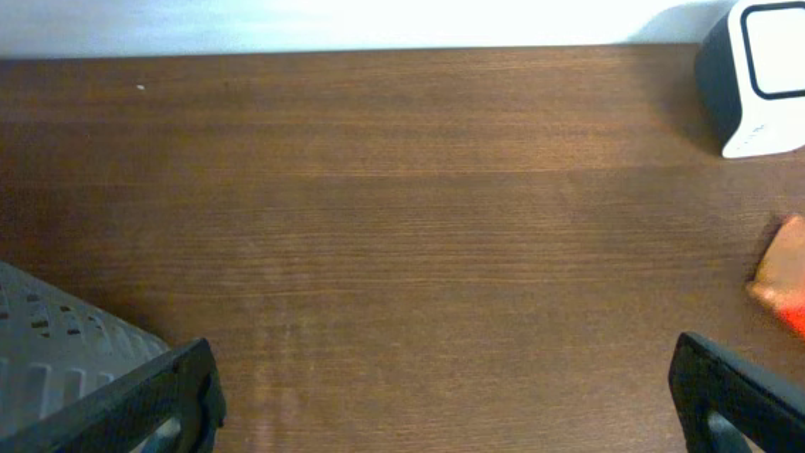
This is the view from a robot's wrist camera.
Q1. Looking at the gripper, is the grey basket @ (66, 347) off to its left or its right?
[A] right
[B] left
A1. B

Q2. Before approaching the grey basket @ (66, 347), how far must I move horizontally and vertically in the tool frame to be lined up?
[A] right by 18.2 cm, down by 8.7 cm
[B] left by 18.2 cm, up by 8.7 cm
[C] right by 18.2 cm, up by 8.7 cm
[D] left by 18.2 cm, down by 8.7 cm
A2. D

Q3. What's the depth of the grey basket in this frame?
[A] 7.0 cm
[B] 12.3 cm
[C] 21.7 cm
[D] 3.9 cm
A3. C

